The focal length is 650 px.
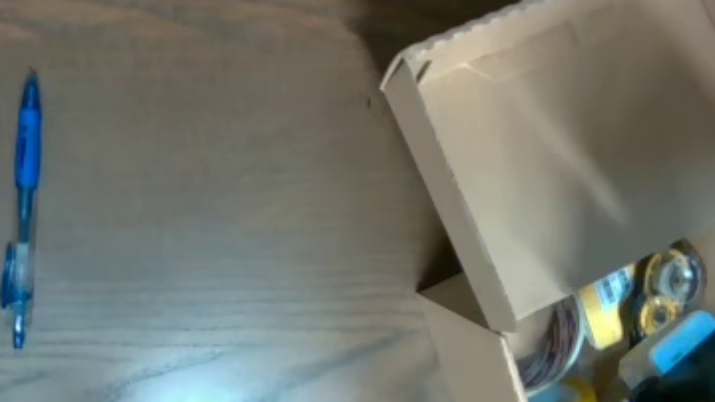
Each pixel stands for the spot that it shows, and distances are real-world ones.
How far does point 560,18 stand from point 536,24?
17 mm

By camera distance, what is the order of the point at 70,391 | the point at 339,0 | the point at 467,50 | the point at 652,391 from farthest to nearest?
the point at 339,0
the point at 70,391
the point at 467,50
the point at 652,391

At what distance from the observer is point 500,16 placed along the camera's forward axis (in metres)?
0.305

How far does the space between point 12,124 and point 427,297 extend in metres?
0.256

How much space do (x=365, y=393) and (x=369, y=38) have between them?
0.219m

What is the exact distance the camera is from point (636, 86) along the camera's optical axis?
0.363 metres

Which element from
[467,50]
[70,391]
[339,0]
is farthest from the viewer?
[339,0]

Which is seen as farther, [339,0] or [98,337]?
[339,0]

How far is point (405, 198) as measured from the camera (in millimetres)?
409

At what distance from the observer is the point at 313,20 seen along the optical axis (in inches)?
15.00

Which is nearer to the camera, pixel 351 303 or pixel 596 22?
pixel 596 22

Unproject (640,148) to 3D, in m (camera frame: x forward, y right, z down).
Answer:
(0.357, 0.149, -0.027)

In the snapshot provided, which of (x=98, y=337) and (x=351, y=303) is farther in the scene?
(x=351, y=303)

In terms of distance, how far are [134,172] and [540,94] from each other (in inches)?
8.70

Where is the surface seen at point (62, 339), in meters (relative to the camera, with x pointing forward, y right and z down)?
(0.346, -0.165, 0.077)

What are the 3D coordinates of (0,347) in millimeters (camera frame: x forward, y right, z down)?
(335, -196, 80)

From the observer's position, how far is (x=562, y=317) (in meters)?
0.438

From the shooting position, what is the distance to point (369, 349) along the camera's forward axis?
0.408 m

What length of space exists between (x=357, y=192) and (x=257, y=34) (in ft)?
0.354

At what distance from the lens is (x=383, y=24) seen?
395 mm

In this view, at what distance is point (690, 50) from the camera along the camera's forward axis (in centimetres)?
37.5

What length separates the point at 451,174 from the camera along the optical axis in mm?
309

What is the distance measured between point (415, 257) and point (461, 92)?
0.119 meters
